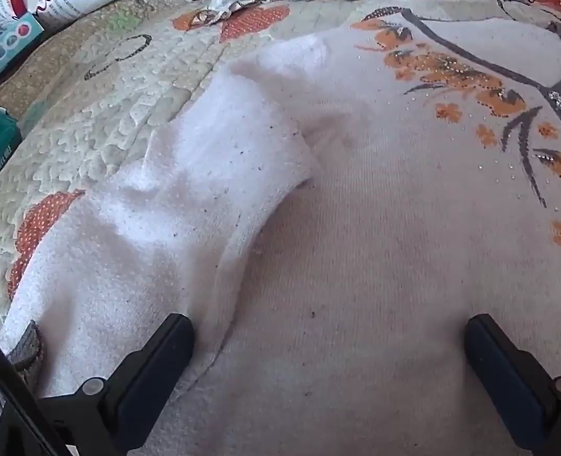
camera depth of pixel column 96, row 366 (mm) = 116
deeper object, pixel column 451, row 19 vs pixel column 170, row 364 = pixel column 451, row 19
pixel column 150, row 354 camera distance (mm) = 86
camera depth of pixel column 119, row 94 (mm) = 283
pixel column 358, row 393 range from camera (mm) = 91
